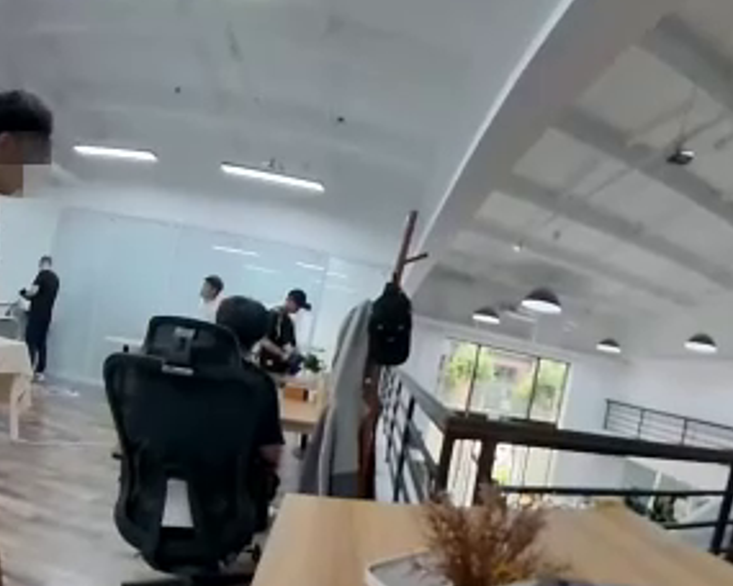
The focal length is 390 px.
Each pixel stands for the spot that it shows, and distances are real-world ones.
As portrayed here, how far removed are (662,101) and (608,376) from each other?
4.792 meters

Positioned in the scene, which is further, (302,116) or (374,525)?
(302,116)

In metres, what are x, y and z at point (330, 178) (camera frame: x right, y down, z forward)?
(-0.510, -1.507, 5.570)

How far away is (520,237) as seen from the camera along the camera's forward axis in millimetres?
5612

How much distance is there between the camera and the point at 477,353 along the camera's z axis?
258.97 inches

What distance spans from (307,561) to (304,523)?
0.598 feet

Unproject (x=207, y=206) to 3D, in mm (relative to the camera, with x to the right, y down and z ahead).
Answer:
(-2191, -1190, 5789)

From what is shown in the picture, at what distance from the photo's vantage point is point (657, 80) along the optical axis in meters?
2.365

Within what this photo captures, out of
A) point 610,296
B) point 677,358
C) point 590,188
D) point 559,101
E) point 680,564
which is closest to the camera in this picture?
point 680,564

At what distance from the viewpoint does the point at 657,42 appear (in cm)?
190.0

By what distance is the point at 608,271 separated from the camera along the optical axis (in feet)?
17.564

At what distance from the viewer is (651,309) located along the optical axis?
572.3 centimetres

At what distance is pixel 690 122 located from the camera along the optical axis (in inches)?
100.15

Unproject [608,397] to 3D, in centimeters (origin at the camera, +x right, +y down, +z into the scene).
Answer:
(401.0, 168.3, 553.9)

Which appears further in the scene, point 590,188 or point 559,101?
point 590,188

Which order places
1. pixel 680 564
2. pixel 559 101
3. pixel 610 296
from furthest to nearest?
pixel 610 296
pixel 559 101
pixel 680 564

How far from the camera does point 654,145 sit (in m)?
3.061

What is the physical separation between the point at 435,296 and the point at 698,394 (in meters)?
4.919

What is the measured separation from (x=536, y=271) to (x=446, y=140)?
3.084m

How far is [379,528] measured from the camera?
2.834 feet

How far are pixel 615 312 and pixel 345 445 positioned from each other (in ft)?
21.576

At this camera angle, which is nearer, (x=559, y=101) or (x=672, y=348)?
(x=559, y=101)

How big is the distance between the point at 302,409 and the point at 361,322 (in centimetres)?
102.2
